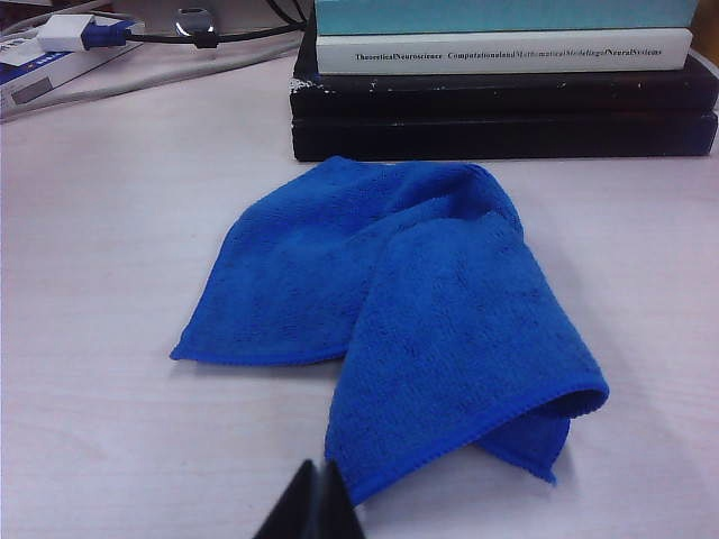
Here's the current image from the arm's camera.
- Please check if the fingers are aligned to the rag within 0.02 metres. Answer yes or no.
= no
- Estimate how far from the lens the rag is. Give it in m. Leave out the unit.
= 0.204
